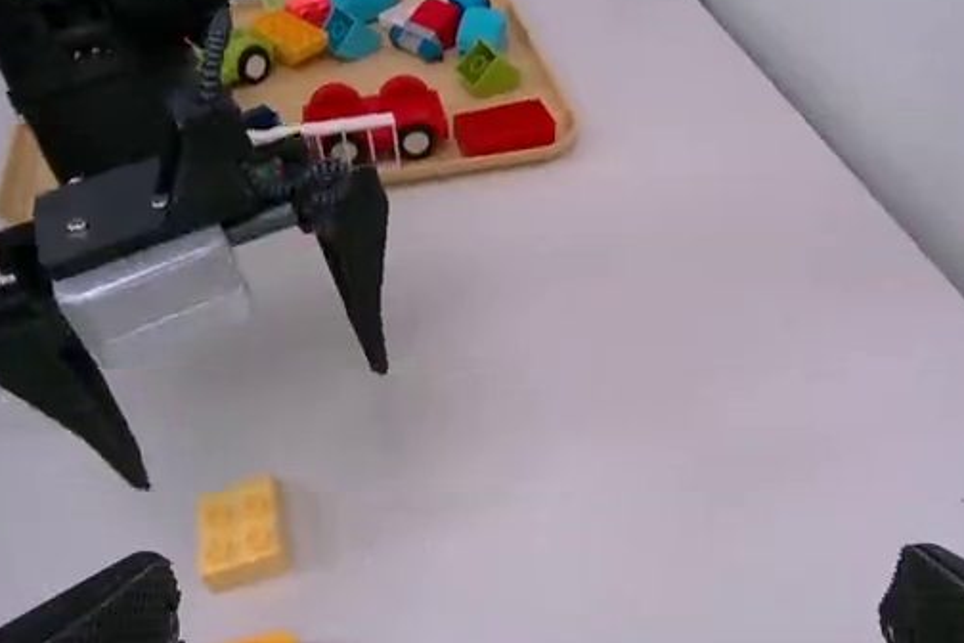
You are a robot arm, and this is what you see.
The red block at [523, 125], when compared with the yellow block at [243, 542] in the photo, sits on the right.
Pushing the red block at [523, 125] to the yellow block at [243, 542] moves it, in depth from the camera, closer
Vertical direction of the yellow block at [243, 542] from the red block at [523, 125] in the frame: down
